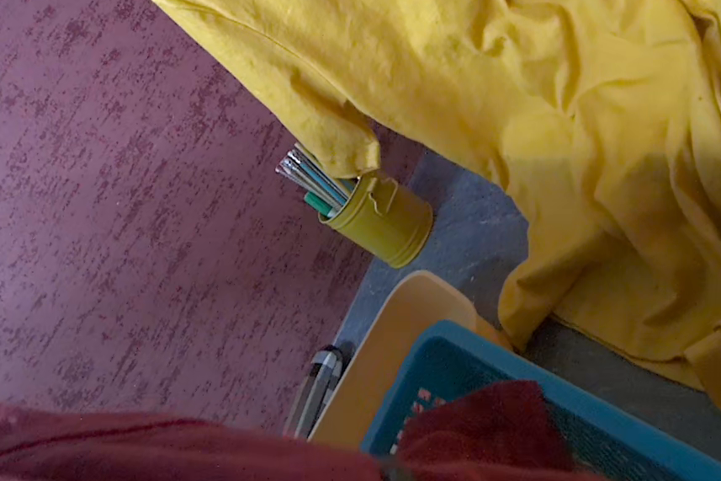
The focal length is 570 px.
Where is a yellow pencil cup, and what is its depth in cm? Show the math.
Pixel: (386, 217)
Opposite edges: (350, 196), (424, 243)
Size in pixels = √((424 - 350)² + (243 - 196)²) = 88 px
Physical size ≈ 11.1 cm
Distance from the camera = focal length · physical size / size in pixels = 570 · 11.1 / 88 = 71.9 cm
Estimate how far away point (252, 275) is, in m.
0.818
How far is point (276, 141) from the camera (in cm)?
83.3
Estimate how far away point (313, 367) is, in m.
0.702
